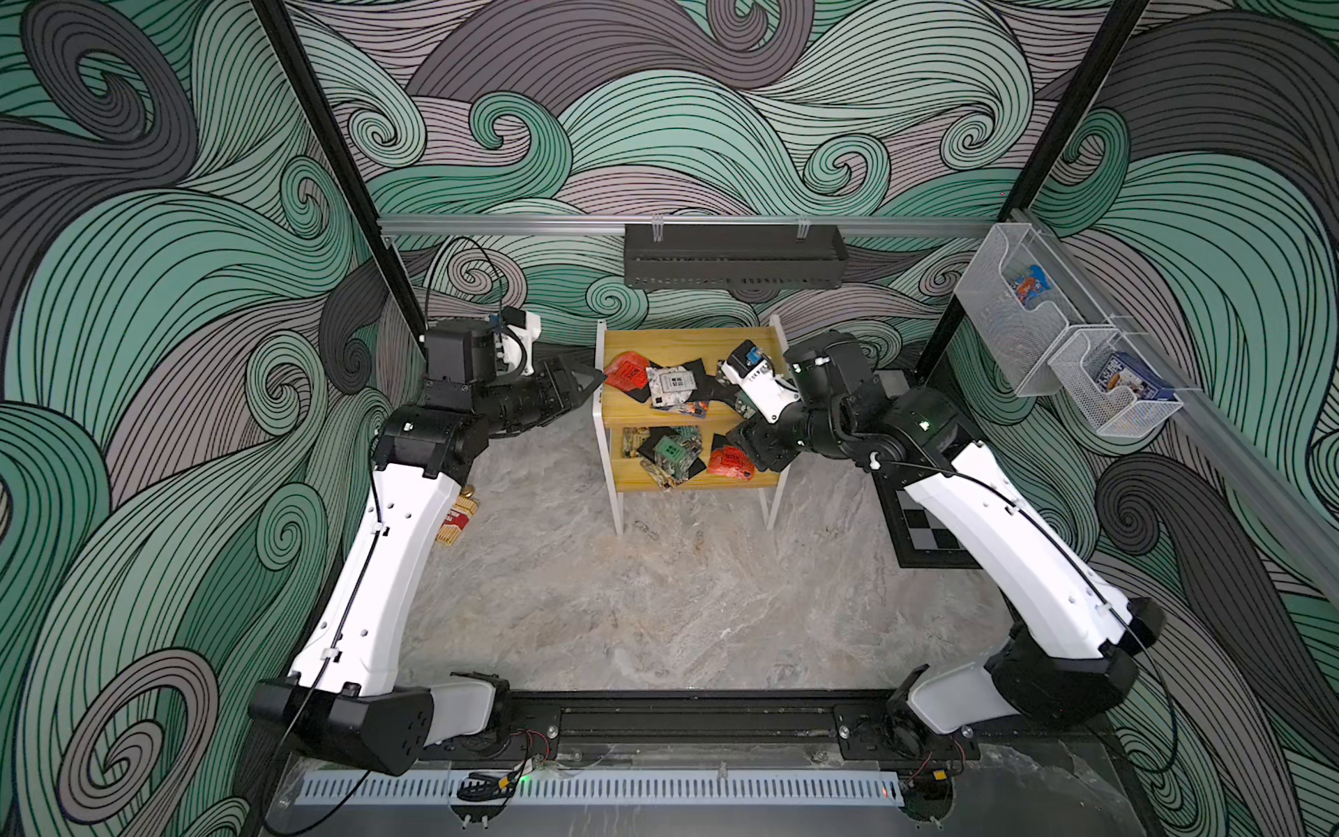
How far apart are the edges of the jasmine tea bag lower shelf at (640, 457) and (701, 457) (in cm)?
10.6
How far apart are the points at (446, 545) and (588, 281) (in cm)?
60.5
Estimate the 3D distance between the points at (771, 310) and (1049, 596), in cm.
84.8
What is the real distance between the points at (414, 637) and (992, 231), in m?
1.202
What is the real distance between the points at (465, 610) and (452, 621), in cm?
2.6
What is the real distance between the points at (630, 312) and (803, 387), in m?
0.724
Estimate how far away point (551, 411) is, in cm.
59.4
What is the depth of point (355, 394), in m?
0.939
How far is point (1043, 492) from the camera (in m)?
0.896
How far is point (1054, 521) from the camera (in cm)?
86.9
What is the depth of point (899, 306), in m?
1.146
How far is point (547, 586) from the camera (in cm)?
89.6
